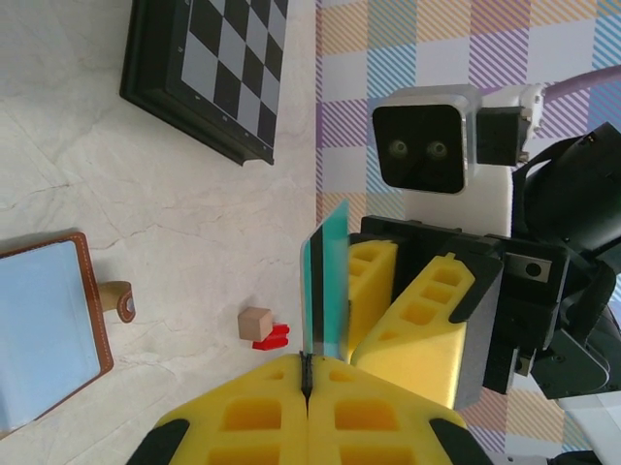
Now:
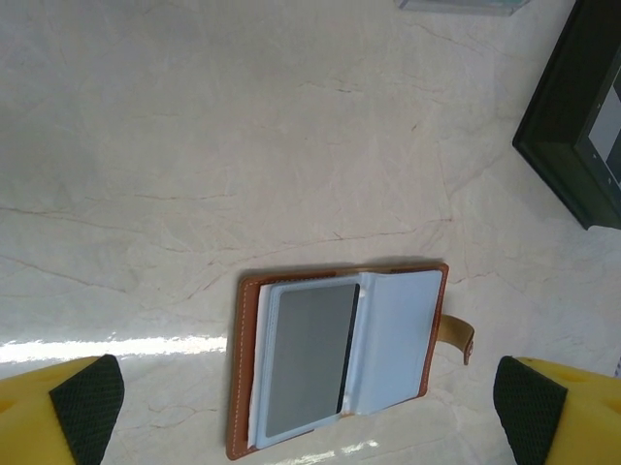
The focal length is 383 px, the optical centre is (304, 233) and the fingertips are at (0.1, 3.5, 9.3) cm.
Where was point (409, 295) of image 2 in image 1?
[32, 278]
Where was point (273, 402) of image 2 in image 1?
out of view
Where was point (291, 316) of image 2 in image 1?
out of view
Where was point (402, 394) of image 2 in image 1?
[73, 381]
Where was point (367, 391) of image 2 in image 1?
[13, 400]
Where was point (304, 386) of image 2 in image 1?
out of view
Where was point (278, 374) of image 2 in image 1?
out of view
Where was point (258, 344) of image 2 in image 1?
out of view
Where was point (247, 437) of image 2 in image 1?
out of view
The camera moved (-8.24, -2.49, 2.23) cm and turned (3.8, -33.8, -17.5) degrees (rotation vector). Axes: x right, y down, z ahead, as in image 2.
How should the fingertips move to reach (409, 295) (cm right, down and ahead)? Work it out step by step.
Match in image 1: (32, 278)
Lens distortion: small
Without the rotation = (32, 278) rotated by (-3.8, 33.8, 17.5) degrees = (286, 256)
Disparity in x = 286 - 409 = -123 px
Pixels from centre = 286 - 304 = -18 px
Depth = (focal length × move right - pixels from centre × move ahead) / disparity = (383 × (-8.24) - (-18) × 2.23) / (-123) = (-3155.92 - (-40.14)) / (-123) = -3115.78 / (-123) = 25.3 cm
Right of the camera = (x - centre x) × depth / focal length = (409 - 304) × 25.3 / 383 = 6.9 cm
Down from the camera = (y - centre y) × depth / focal length = (295 - 233) × 25.3 / 383 = 4.1 cm
From the fingertips = (right, down, depth) - fingertips = (6.9, 4.1, 25.3) - (0.1, 3.5, 9.3) = (6.8, 0.6, 16.0) cm
Between the fingers? no
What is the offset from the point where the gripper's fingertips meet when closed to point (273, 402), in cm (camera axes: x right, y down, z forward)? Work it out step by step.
Match in image 1: out of view, so can't triangulate
Depth by eye ≈ 20.4 cm
Right of the camera = (x - centre x) × depth / focal length = (273 - 304) × 20.4 / 383 = -1.7 cm
Down from the camera = (y - centre y) × depth / focal length = (402 - 233) × 20.4 / 383 = 9.0 cm
From the fingertips = (right, down, depth) - fingertips = (-1.7, 9.0, 20.4) - (0.1, 3.5, 9.3) = (-1.8, 5.5, 11.1) cm
Between the fingers? no
